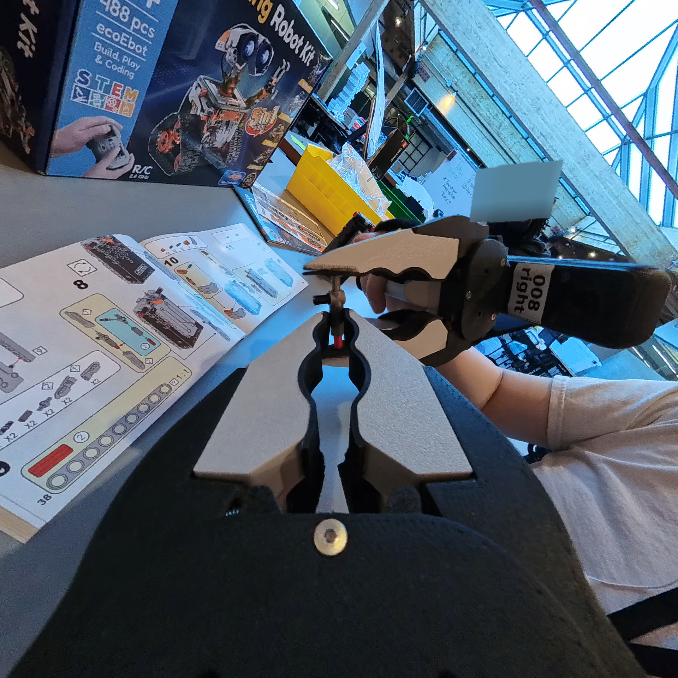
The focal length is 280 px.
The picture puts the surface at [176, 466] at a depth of 66 mm.
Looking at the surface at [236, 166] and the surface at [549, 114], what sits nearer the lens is the surface at [236, 166].
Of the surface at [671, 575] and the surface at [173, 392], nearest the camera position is the surface at [173, 392].
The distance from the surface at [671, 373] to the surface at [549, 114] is 4933 mm.
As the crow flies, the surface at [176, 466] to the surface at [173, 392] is 142 mm.
